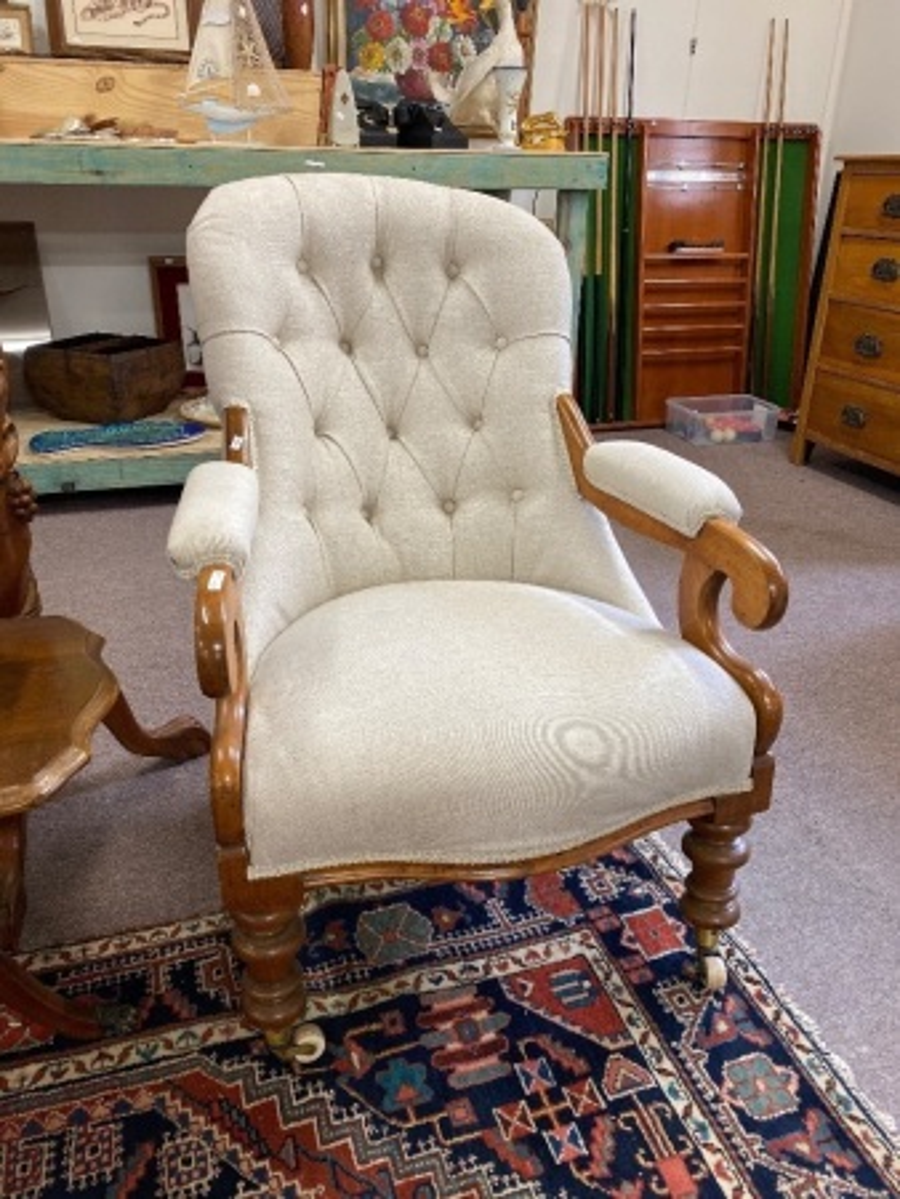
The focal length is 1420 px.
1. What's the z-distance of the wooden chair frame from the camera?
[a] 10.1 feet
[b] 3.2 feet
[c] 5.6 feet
[c] 5.6 feet
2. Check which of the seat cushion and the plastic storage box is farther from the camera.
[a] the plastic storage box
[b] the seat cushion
[a] the plastic storage box
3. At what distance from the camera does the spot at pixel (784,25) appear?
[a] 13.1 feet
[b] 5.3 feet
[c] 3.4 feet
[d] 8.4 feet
[a] 13.1 feet
